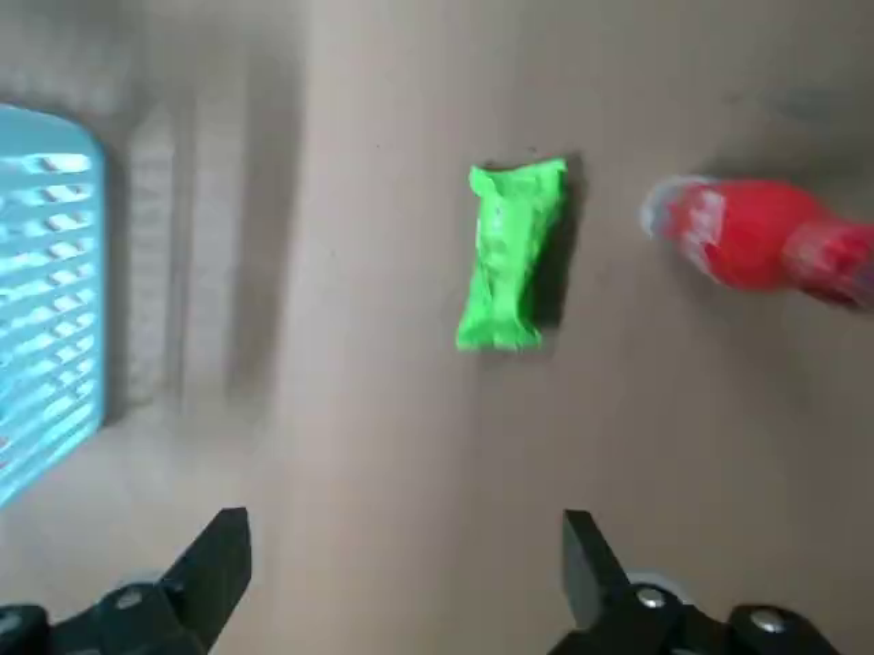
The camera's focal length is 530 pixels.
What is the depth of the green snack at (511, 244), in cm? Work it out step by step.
Real size ~ 11.4 cm
Endpoints: (503, 348), (518, 170)
Size in pixels = sqrt((518 - 503)**2 + (348 - 170)**2) = 179 px
Distance = focal length * real size / size in pixels = 530 * 11.4 / 179 = 33.8 cm
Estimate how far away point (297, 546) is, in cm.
43.5
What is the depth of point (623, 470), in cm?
38.3
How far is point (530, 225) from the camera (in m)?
0.318
